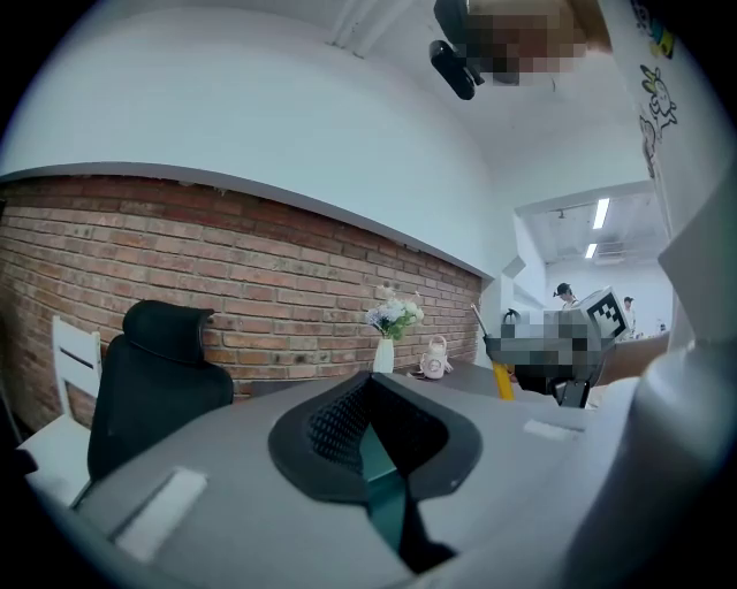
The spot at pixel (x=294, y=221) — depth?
622 millimetres

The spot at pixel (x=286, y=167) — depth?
477 millimetres

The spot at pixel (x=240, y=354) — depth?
508 millimetres

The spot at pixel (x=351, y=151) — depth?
611 millimetres

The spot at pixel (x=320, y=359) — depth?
668 millimetres

